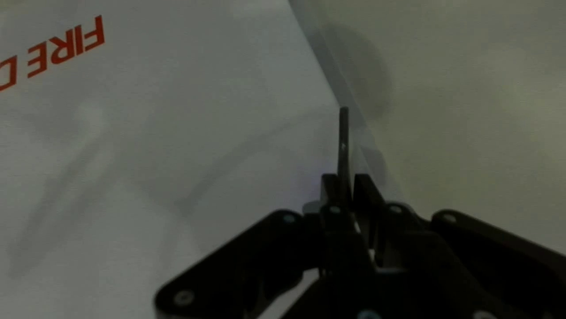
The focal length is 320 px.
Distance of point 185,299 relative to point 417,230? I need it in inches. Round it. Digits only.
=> 3
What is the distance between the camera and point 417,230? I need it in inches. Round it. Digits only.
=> 4
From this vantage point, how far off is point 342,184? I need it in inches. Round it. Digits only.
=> 6
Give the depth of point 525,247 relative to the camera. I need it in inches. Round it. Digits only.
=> 4
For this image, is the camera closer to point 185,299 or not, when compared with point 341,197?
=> yes
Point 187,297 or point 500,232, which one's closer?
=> point 187,297
